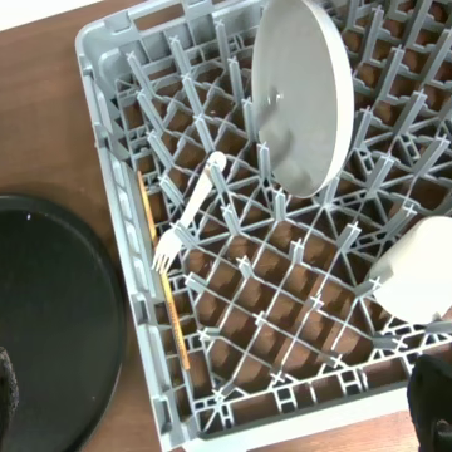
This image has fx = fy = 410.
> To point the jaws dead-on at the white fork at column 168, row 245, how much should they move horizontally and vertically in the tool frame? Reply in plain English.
To line the gripper up with the white fork at column 168, row 245 in its own frame, it should move 4.4 cm to the left and 13.8 cm down.
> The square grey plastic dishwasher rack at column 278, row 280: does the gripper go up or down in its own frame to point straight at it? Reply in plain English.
In gripper coordinates, the vertical direction toward the square grey plastic dishwasher rack at column 278, row 280 is down.
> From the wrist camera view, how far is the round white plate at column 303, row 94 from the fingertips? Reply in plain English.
Distance from the claw tips to the round white plate at column 303, row 94 is estimated at 33.7 cm.
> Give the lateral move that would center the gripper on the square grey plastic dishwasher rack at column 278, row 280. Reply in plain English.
Centering the tool tip on the square grey plastic dishwasher rack at column 278, row 280 calls for a sideways translation of 7.8 cm to the right.
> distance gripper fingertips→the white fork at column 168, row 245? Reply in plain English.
The white fork at column 168, row 245 sits 36.2 cm from the gripper's fingertips.
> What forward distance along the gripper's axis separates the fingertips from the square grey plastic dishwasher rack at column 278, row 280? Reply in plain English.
Projected onto the approach axis, the distance from the fingertips to the square grey plastic dishwasher rack at column 278, row 280 comes to 31.9 cm.
